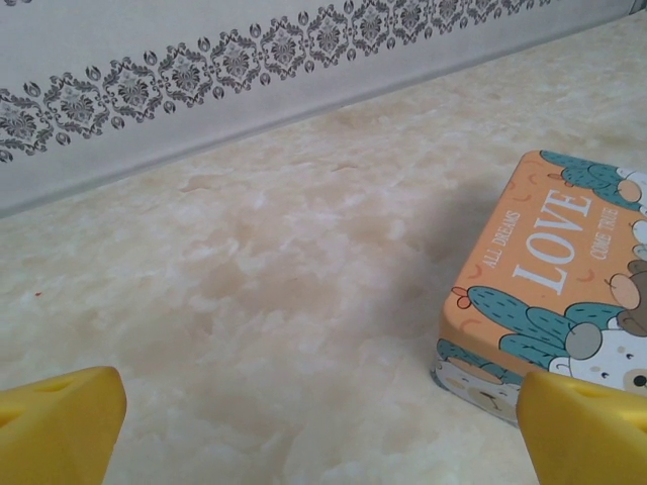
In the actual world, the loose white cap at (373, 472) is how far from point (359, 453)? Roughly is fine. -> not in view
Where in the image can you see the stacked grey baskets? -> not visible
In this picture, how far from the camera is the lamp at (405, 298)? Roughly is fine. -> can't see any lamp
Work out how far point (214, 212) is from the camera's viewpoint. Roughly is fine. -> 39 cm
